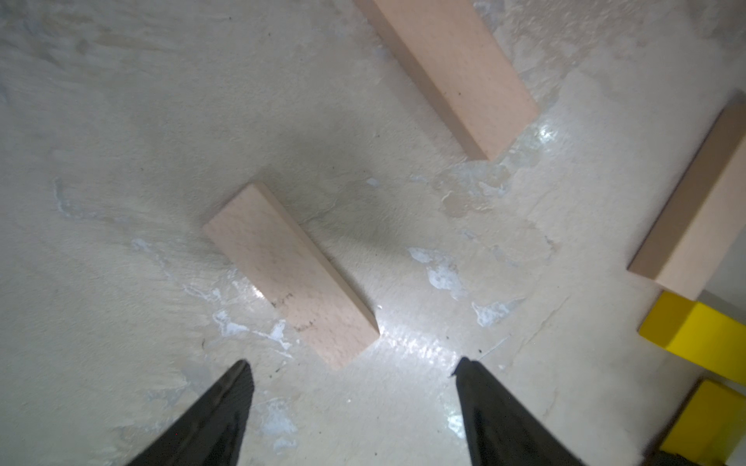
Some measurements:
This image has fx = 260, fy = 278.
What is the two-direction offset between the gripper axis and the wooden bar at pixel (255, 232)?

left: 4.7 centimetres / up: 3.5 centimetres

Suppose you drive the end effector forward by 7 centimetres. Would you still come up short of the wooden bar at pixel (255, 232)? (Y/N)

N

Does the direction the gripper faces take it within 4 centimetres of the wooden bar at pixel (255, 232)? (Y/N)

N

